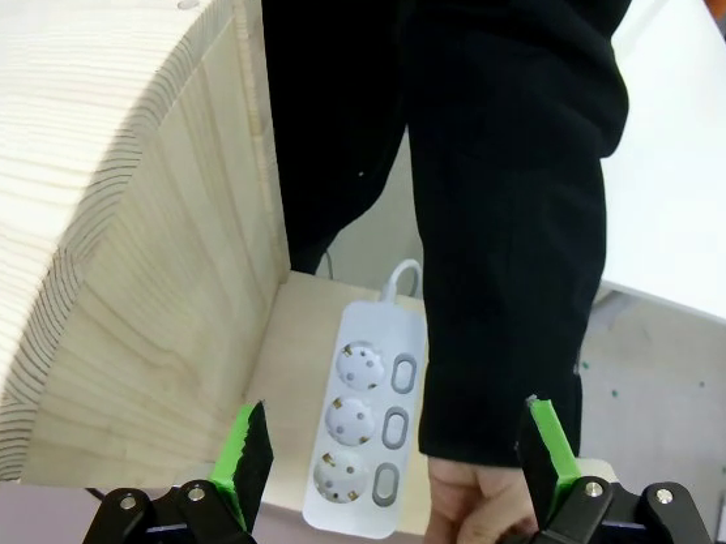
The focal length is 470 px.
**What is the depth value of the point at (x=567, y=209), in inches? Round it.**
approximately 8 inches

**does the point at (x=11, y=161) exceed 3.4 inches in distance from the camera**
yes

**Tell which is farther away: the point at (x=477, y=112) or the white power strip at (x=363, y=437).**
the white power strip at (x=363, y=437)

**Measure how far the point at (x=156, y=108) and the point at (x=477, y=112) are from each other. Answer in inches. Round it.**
approximately 6 inches

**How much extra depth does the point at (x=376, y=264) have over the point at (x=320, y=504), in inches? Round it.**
approximately 46 inches

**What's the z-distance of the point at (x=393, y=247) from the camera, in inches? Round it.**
approximately 59 inches

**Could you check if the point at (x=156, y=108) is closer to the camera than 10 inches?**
yes

